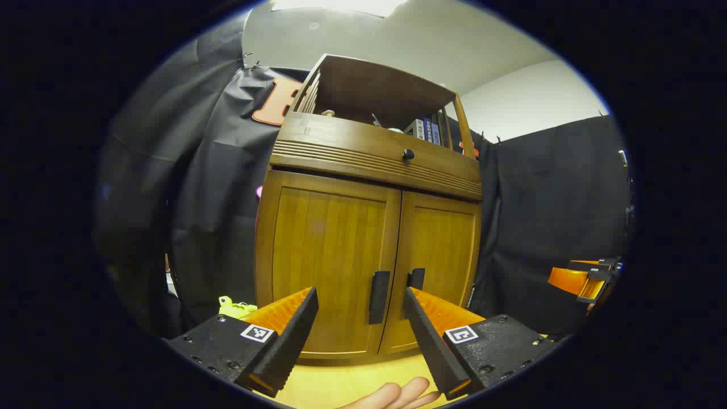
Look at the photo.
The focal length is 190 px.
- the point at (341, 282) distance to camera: 30.6 cm.
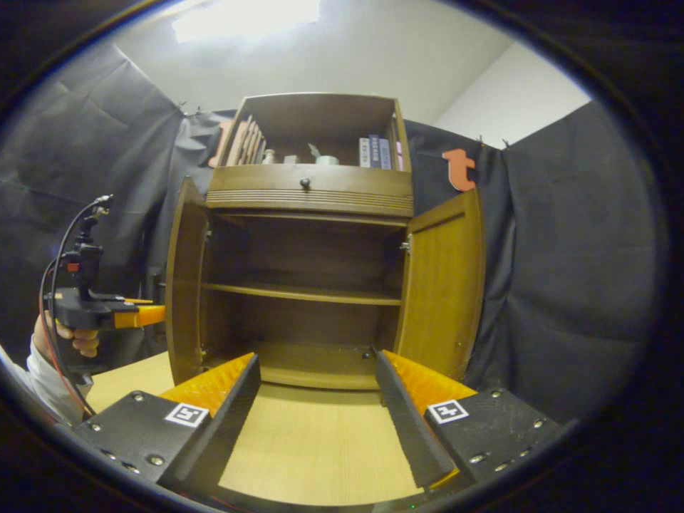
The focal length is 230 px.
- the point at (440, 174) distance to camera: 96.5 cm.
